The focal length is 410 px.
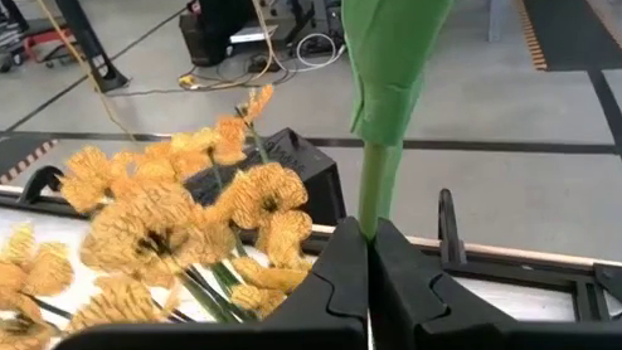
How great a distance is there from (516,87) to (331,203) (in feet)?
5.170

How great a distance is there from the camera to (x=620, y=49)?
2194 millimetres

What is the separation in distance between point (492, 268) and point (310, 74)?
229.0 cm

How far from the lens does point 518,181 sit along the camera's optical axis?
1.596 m

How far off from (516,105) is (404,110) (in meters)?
2.186

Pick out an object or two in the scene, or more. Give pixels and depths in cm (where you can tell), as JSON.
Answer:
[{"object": "yellow blooms", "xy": [159, 236]}, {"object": "green stem", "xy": [379, 179], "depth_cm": 9.2}]

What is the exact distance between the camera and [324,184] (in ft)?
3.340

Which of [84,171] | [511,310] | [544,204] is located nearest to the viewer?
[84,171]

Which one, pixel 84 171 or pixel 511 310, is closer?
pixel 84 171

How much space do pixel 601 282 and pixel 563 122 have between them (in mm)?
1777

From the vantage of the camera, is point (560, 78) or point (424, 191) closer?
point (424, 191)

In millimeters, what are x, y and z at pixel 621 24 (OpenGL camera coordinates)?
(1931, 937, -2409)

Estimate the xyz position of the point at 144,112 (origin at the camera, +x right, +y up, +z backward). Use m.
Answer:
(-1.026, 0.385, -2.532)

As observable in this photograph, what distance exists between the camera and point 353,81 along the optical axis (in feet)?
7.862

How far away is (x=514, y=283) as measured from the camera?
0.371 metres

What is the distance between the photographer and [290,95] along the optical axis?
2392mm

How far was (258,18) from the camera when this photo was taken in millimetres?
2772

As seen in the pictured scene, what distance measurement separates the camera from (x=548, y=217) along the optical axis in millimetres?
1433
